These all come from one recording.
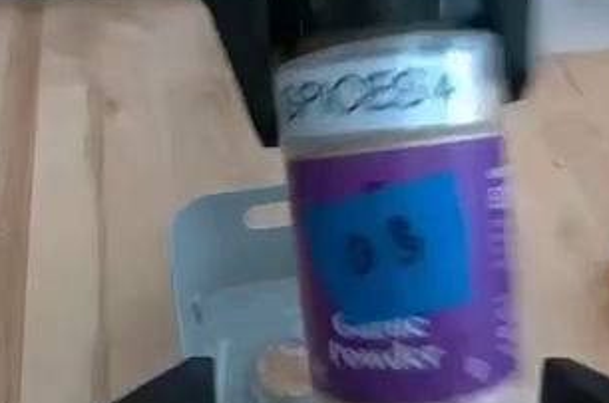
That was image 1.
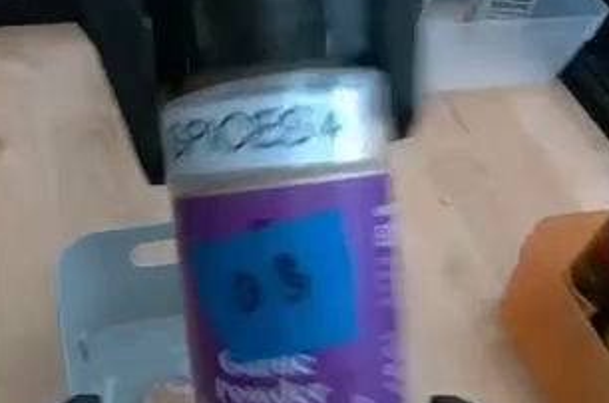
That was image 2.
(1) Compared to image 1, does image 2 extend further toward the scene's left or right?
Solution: Right.
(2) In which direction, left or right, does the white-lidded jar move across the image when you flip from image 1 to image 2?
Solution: Left.
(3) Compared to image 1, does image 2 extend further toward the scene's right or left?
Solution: Right.
